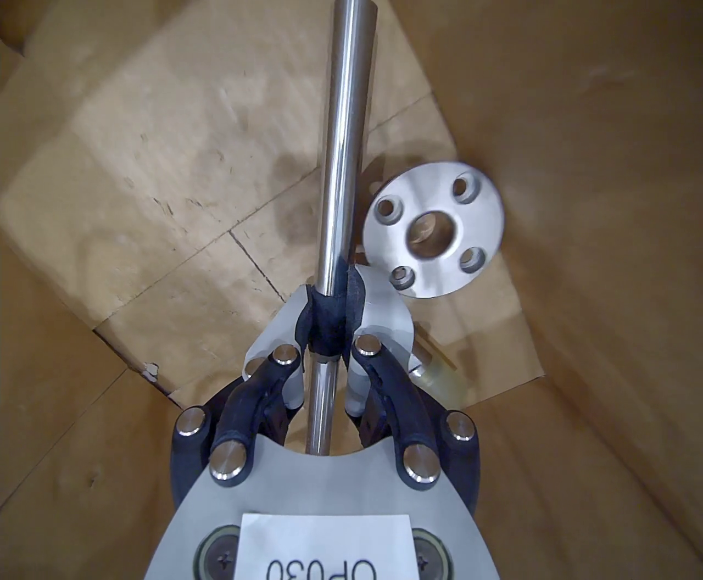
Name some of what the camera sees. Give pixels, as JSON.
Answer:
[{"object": "polished steel rod", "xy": [346, 137]}, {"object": "round steel flange", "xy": [433, 237]}]

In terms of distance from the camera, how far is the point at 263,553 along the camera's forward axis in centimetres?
6.2
